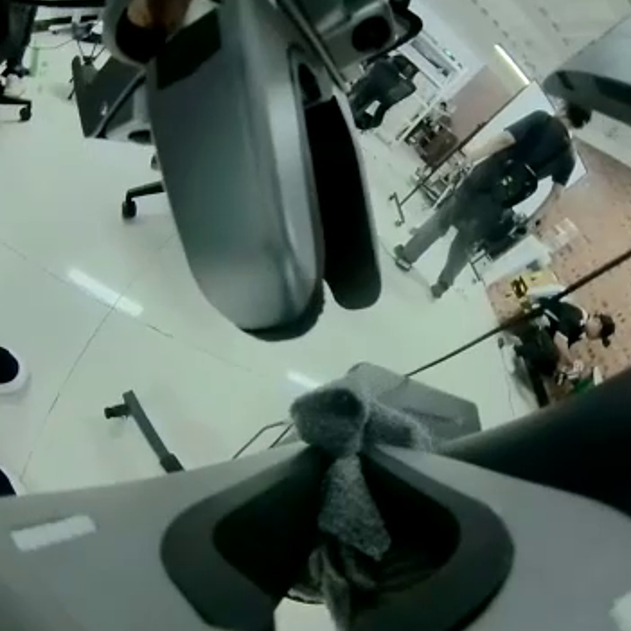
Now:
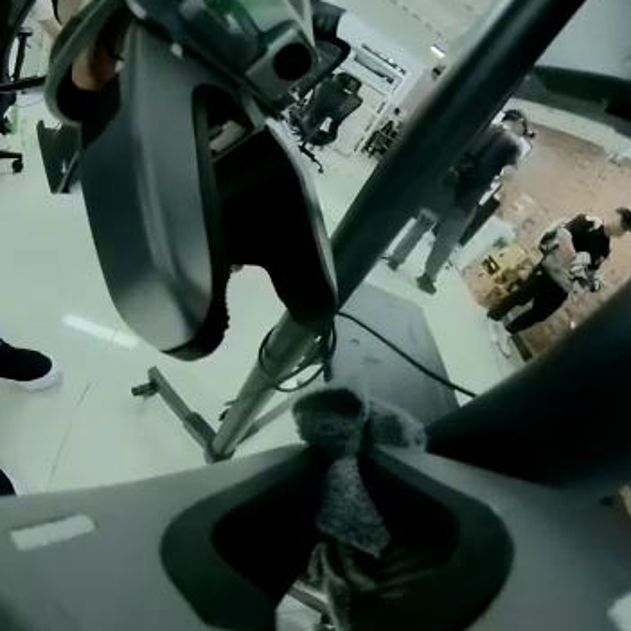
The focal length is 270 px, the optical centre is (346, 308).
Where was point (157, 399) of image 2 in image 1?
[132, 424]
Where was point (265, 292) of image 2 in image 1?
hidden
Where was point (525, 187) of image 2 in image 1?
[570, 212]
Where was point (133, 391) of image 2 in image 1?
[107, 411]
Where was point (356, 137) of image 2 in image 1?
[401, 126]
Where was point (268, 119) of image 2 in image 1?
moved
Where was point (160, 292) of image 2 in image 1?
moved
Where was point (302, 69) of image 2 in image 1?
moved
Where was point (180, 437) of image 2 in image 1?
[155, 470]
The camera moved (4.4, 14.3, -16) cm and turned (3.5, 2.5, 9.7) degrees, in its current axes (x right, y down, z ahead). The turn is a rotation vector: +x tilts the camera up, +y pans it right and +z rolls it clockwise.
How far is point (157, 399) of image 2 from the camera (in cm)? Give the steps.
Match in image 1: (132, 424)
Lens distortion: too large to triangulate
Estimated depth ≈ 66.1 cm
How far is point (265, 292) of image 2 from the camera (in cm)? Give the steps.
Match in image 1: hidden, so can't triangulate
Estimated depth ≈ 125.9 cm
